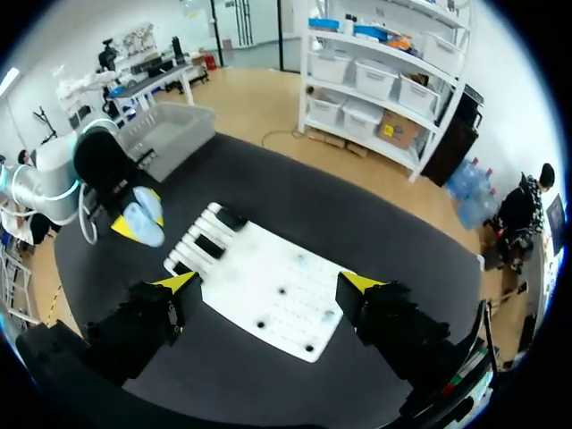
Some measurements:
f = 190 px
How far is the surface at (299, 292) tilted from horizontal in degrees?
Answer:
Around 0 deg.
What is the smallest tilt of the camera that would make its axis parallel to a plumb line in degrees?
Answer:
Around 31 deg.
